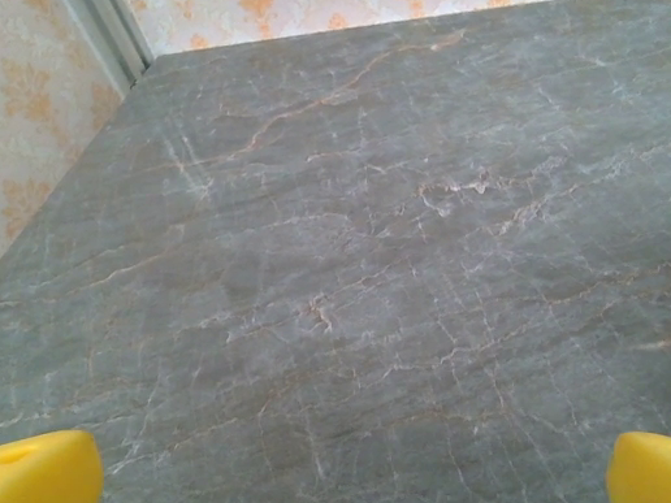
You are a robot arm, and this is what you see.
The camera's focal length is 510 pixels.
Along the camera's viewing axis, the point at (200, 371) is 23.3 cm out.
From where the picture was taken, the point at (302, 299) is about 24.9 cm away.
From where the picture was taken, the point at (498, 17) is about 39.7 cm away.
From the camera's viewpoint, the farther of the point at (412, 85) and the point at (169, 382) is the point at (412, 85).
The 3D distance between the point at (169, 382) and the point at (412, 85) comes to 25.2 cm.
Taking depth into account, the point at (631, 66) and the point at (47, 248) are 38.4 cm apart.
